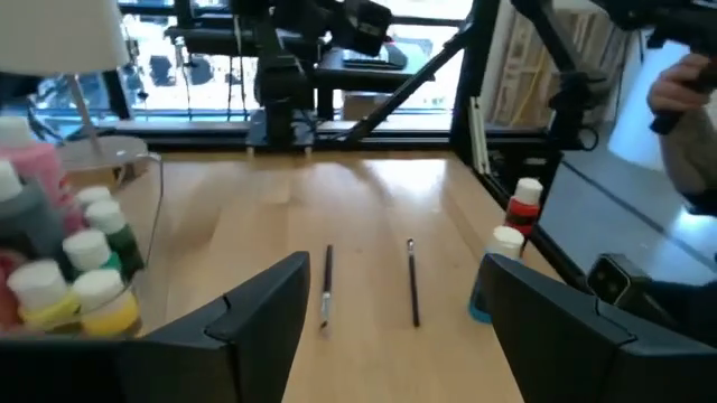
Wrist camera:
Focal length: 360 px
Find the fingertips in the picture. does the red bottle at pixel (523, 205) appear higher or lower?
Higher
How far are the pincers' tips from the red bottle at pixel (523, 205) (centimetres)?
36.0 centimetres
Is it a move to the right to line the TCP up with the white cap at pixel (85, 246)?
No
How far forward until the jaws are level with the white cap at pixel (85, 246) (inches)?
6.1 inches
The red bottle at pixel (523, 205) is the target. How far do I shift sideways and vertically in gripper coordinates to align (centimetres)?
Right: 17.7 centimetres and down: 8.9 centimetres
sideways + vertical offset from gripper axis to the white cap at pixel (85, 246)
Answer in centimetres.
Left: 22.6 centimetres and down: 7.1 centimetres
